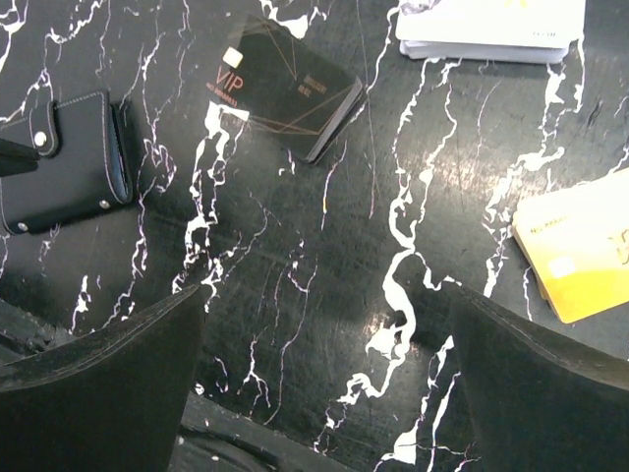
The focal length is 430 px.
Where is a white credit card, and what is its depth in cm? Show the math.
Position in the image: (529, 24)
Edges: (397, 24), (583, 24)
Apparent span = 583 - 397 = 186 px
Actual span ≈ 9.0 cm
Distance = focal length × actual span / apparent span = 430 × 9.0 / 186 = 20.8 cm
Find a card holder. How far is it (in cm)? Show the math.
Position in the image: (78, 187)
Edges: (45, 103), (72, 220)
Apparent span = √((72 - 45)² + (220 - 103)²) = 120 px
Actual span ≈ 8.4 cm
Distance = focal length × actual span / apparent span = 430 × 8.4 / 120 = 30.1 cm
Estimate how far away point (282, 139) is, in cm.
24.6
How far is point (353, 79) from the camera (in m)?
0.235
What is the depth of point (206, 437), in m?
0.289
